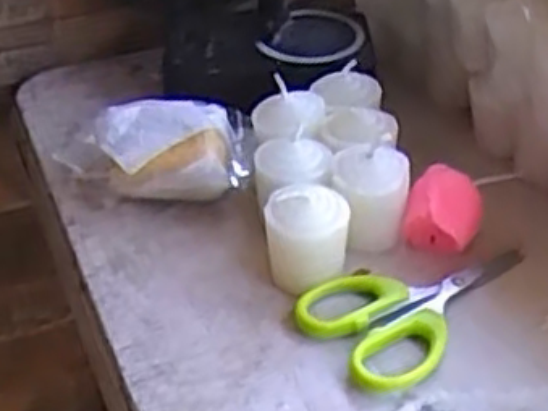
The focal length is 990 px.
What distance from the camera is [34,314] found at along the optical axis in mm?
773

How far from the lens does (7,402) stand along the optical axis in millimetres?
819

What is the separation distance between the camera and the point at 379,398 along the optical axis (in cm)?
40.9

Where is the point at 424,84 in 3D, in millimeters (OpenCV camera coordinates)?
(93, -74, 606)

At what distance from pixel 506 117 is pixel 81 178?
0.223 metres

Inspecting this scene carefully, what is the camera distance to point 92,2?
643 millimetres

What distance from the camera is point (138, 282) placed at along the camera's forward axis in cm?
47.8

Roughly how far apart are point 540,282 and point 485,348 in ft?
0.167

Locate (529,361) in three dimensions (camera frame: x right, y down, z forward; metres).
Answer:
(0.110, 0.067, 0.425)

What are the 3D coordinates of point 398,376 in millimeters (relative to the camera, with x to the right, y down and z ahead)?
(52, 71, 413)

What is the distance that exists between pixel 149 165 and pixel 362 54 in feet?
0.477

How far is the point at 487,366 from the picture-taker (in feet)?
1.394

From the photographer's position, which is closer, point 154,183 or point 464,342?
point 464,342

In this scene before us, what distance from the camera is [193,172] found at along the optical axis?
1.623 feet

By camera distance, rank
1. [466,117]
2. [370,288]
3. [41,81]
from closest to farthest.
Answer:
[370,288] < [466,117] < [41,81]

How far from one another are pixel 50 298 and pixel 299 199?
383mm

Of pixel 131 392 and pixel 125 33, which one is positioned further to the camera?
pixel 125 33

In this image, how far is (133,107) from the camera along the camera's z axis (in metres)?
0.535

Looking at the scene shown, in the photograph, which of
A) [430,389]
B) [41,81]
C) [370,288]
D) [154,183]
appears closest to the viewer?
[430,389]

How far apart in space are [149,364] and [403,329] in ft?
0.366

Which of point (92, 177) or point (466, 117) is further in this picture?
point (466, 117)

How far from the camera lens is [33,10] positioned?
0.635 m

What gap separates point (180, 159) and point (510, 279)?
0.173 meters
